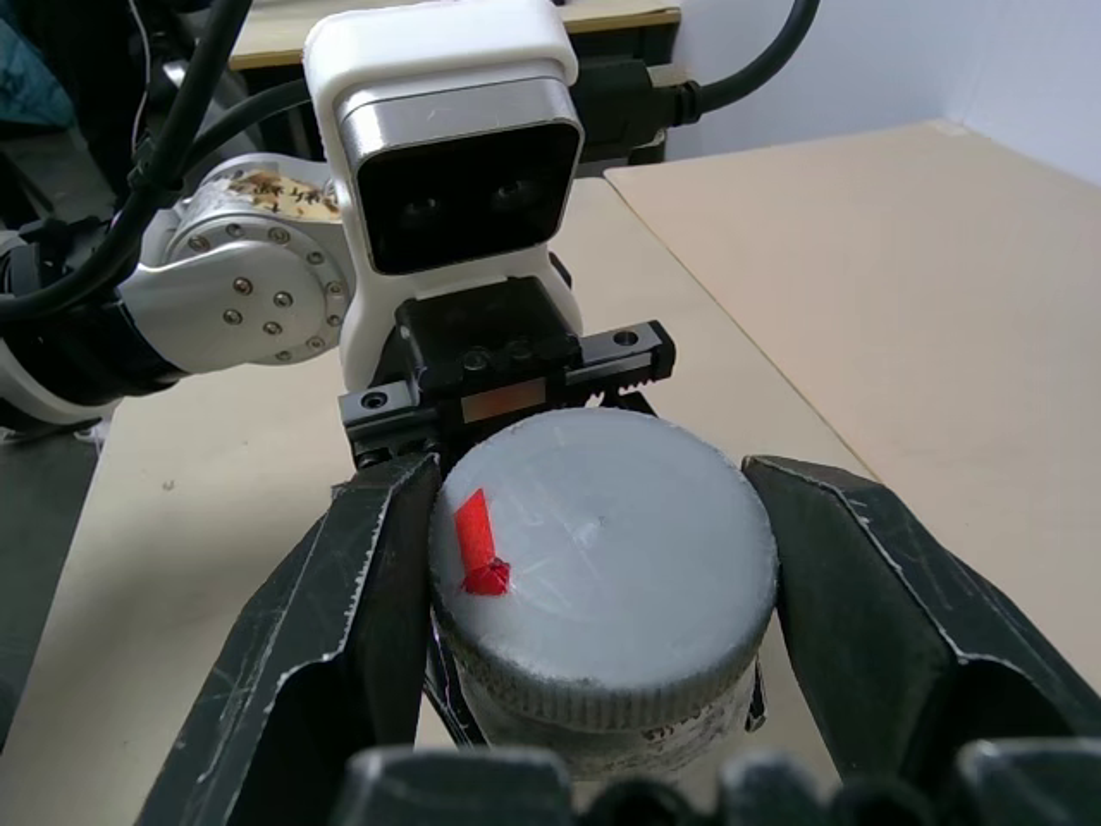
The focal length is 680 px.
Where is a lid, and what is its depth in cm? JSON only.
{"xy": [596, 584], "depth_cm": 8.3}
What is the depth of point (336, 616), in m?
0.06
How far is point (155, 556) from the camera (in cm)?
31.1
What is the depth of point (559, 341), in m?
0.15
